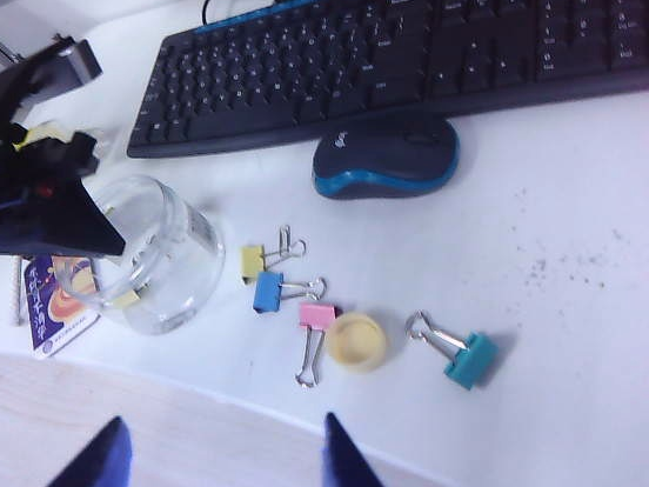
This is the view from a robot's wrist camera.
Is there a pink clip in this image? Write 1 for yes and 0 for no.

1

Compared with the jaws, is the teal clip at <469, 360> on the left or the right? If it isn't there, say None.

right

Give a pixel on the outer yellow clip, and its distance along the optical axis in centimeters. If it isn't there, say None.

<252, 264>, 37.1 cm

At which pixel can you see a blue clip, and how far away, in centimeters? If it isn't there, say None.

<269, 292>, 35.0 cm

